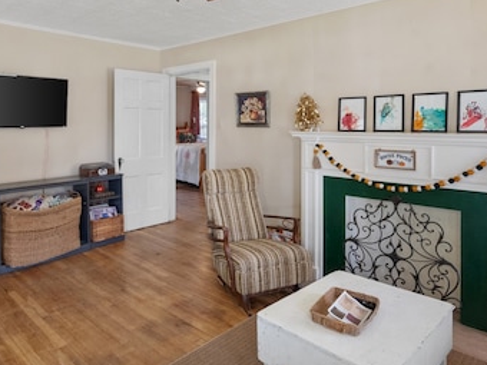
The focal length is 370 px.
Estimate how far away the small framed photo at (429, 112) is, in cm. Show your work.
Edges: (429, 92), (429, 132)
Real size ~ 30.7 cm
Apparent size = 132 - 92 = 40 px
Distance from the camera = focal length * real size / apparent size = 370 * 30.7 / 40 = 284.0 cm
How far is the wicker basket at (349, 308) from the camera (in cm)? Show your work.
Edges: (315, 302), (371, 318)
Real size ~ 28.5 cm
Apparent size = sqrt((371 - 315)**2 + (318 - 302)**2) = 58 px
Distance from the camera = focal length * real size / apparent size = 370 * 28.5 / 58 = 181.8 cm
